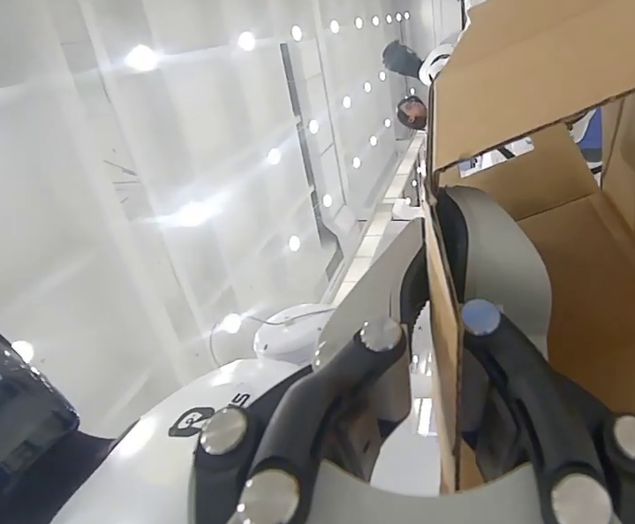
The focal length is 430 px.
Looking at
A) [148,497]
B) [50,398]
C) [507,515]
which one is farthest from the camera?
[50,398]

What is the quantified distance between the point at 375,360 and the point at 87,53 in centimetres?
464.1

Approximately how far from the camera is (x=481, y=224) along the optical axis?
4.06 inches

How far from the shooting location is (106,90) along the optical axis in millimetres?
4014

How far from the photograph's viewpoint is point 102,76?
3972mm

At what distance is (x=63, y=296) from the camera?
12.667 ft

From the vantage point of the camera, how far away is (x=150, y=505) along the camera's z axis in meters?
0.33

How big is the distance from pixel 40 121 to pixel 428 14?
5.15 m

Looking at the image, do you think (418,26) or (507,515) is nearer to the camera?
(507,515)

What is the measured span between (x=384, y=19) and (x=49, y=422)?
737.6 cm

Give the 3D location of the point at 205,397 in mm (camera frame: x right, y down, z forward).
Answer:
(-94, 116, 412)

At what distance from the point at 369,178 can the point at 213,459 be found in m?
7.07

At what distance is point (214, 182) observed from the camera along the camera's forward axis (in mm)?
4884

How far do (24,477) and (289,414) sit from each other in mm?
506

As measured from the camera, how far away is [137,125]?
4231 mm

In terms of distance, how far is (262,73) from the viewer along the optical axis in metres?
5.32

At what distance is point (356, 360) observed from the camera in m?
0.08

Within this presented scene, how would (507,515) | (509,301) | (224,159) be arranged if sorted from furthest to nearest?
(224,159) > (509,301) > (507,515)

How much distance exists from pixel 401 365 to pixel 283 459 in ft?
0.09

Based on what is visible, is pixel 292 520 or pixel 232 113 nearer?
pixel 292 520

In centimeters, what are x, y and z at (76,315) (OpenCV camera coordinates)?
(-192.9, 41.4, 395.3)

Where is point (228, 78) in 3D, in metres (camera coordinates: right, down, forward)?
(-0.993, -2.099, 4.947)
